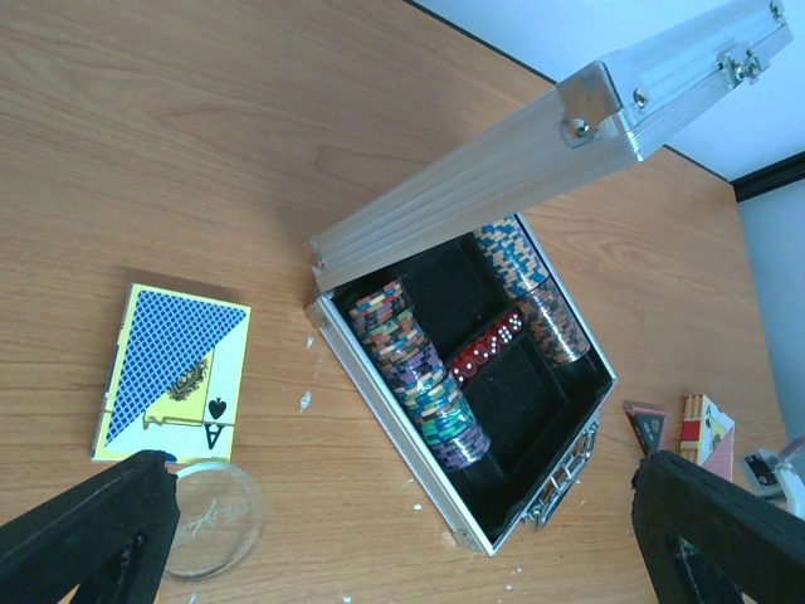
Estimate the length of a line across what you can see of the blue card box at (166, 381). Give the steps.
True size ≈ 6.5 cm
Endpoints: (111, 371), (238, 395)
Apparent size = √((238 - 111)² + (395 - 371)²) = 129 px
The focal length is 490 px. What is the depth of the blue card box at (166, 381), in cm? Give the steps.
Depth = focal length × true size / apparent size = 490 × 6.5 / 129 = 24.7 cm
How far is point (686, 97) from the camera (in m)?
0.163
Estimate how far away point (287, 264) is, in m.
0.333
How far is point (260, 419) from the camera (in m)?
0.299
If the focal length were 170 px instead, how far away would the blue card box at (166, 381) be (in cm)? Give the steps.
Depth = focal length × true size / apparent size = 170 × 6.5 / 129 = 8.6 cm
